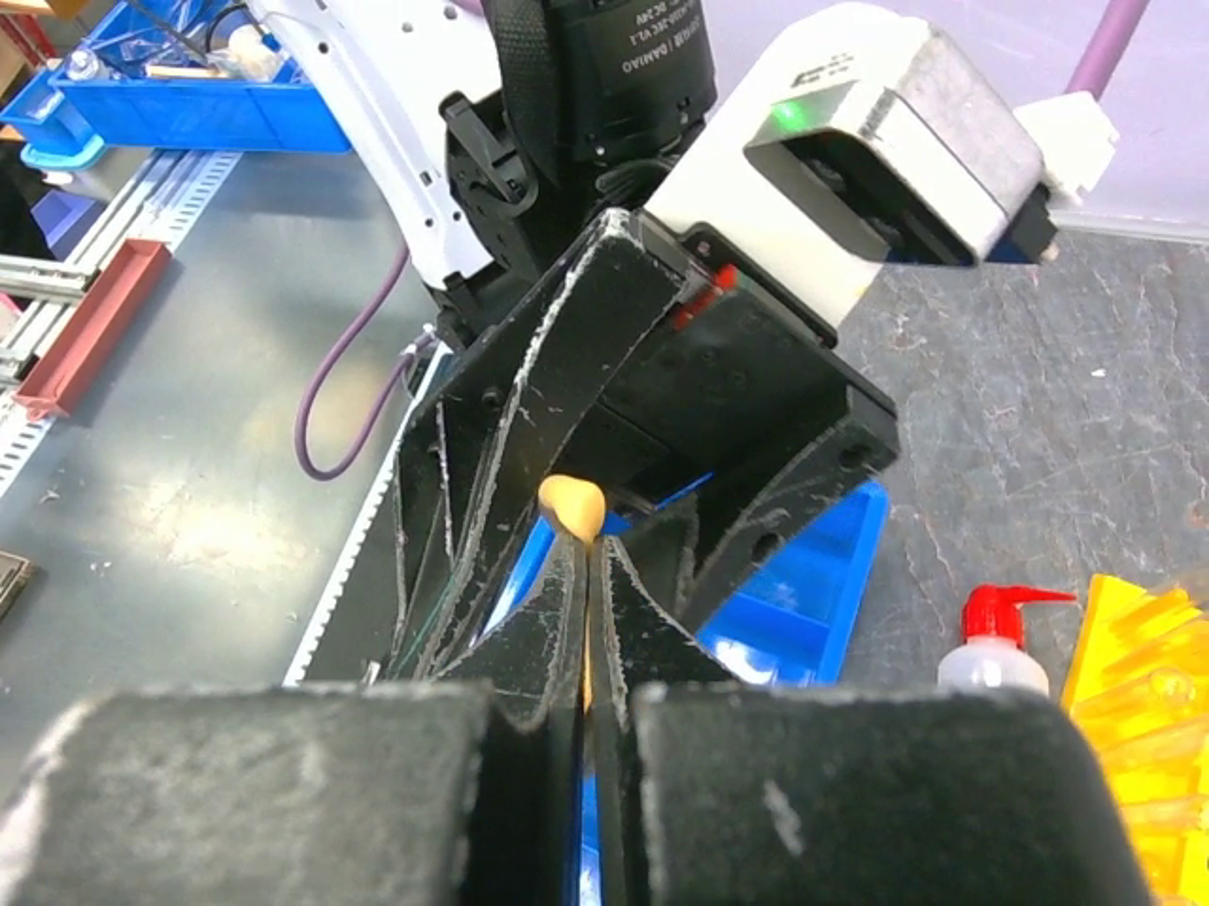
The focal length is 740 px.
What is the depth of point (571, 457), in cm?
21.1
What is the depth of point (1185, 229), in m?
0.62
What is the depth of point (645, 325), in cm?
15.7
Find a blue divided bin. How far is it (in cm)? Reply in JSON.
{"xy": [195, 114], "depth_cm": 79.5}
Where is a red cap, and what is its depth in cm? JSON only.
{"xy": [992, 604], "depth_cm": 45.1}
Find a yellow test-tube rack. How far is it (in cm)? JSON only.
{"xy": [1136, 693], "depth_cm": 38.1}
